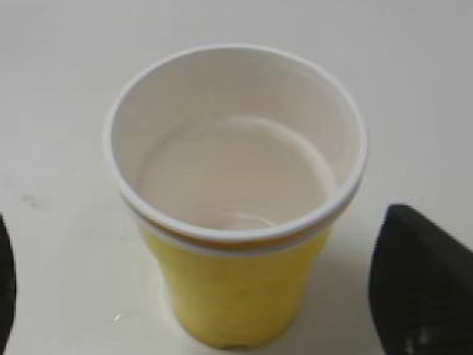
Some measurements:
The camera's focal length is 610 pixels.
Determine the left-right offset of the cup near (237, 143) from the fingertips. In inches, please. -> It's 0.6 inches right.
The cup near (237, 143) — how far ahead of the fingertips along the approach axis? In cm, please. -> Roughly 8.3 centimetres.
